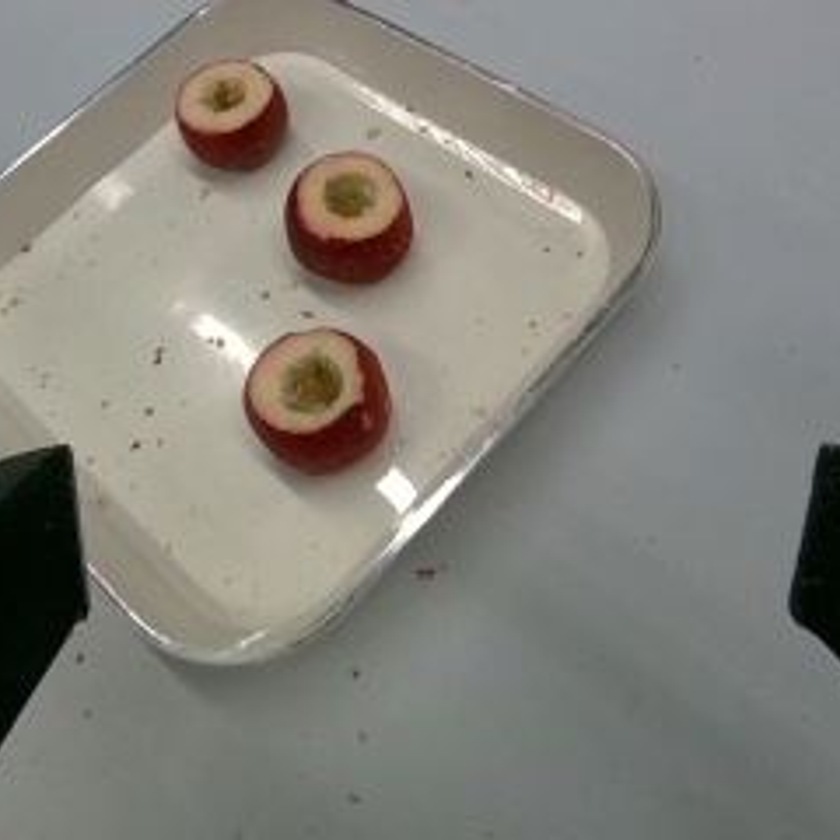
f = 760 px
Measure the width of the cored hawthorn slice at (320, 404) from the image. 3.0 cm
